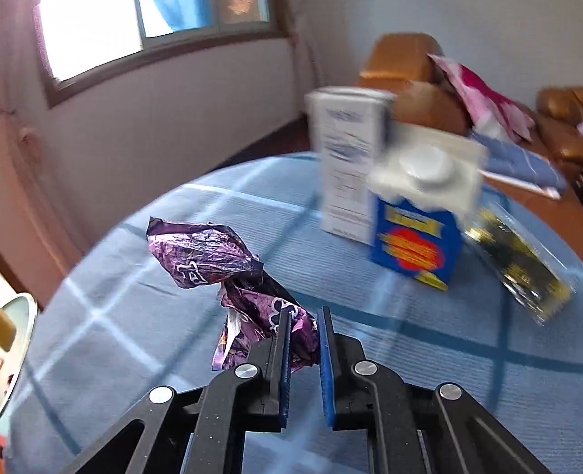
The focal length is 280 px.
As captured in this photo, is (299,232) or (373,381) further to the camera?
(299,232)

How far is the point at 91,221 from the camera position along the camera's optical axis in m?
1.086

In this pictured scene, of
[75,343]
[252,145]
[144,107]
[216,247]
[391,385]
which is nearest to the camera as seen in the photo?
[391,385]

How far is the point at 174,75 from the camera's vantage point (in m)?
1.247

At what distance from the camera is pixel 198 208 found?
0.327 metres

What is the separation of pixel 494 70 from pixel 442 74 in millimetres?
1197

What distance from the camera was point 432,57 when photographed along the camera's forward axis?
0.917 metres

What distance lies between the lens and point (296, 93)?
2211 mm

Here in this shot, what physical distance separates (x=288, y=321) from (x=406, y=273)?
14.0 centimetres

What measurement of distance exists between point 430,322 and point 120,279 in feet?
0.946

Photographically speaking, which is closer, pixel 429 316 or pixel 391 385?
pixel 391 385

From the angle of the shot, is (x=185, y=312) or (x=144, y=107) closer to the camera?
(x=185, y=312)

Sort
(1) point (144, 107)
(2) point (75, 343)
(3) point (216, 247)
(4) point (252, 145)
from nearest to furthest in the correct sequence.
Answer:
(3) point (216, 247) → (2) point (75, 343) → (1) point (144, 107) → (4) point (252, 145)

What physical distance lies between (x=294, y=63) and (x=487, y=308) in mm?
2445

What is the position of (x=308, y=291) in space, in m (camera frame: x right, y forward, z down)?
(0.014, 0.218, 0.043)

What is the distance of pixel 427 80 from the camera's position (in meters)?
0.907

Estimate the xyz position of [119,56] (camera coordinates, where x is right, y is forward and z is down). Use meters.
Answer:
(-0.873, 0.977, -0.915)

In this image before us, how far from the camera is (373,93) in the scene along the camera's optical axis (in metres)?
0.182

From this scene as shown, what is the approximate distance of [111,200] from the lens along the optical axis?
116.4 cm

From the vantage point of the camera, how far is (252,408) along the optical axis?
0.213ft

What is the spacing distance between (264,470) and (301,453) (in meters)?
0.024

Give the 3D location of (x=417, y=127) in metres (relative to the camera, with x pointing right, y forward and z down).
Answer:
(0.090, 0.174, -0.079)

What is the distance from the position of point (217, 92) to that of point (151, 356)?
5.668 feet
